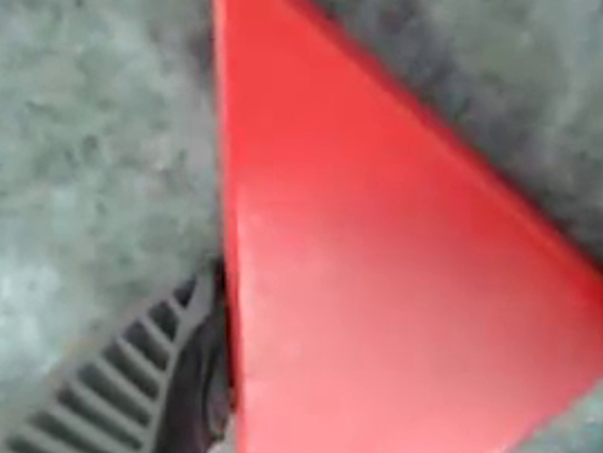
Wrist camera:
> How far off is the surface at x=480, y=173 from whoever took this picture in meters? A rough figure will do.
Roughly 0.10 m
> How far off is the red triangle near x=348, y=207 from the surface at x=402, y=350 in meters? A rough figure will do.
Roughly 0.02 m
> Give me the depth of the red triangle near x=348, y=207. (in meters) A rough figure will do.
Roughly 0.11 m
> What is the depth value of the surface at x=469, y=111 in meters? A rough figure will do.
Roughly 0.11 m
> quick q: the surface at x=433, y=191 under 0.2 m from the cam?
Yes
